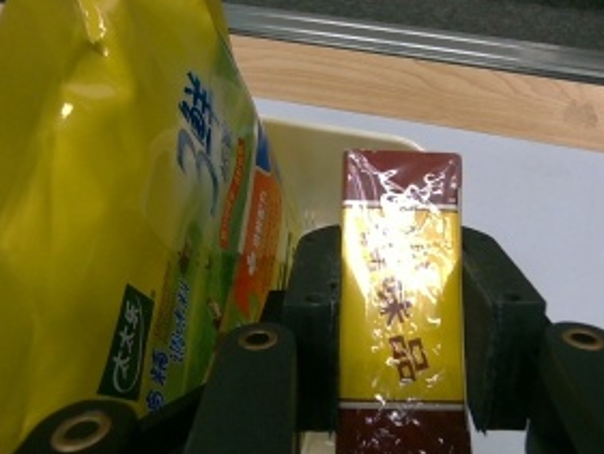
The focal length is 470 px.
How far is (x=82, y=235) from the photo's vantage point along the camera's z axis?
0.243 feet

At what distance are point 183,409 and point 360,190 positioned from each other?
52mm

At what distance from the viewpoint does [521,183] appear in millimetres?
283

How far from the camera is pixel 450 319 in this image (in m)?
0.09

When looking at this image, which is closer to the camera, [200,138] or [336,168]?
[200,138]

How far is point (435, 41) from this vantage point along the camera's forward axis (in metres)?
1.11

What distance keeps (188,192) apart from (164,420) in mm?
53

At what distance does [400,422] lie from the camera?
0.273 feet

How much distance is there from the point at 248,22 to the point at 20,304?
1.25 meters

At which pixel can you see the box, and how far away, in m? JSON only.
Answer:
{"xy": [403, 300], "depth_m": 0.089}

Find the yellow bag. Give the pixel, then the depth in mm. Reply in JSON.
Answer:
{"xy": [99, 211], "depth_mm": 77}

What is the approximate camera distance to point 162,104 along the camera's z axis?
0.322 feet

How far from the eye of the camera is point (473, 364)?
0.264 feet

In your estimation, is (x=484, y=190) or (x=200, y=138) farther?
(x=484, y=190)

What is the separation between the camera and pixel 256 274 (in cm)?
14.7

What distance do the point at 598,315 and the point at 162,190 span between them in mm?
253

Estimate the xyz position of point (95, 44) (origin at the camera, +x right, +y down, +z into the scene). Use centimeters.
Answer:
(-3.6, -3.2, 8.6)

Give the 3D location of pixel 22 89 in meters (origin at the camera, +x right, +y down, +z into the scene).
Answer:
(-0.040, -0.020, 0.071)

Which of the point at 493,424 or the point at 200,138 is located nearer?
the point at 493,424
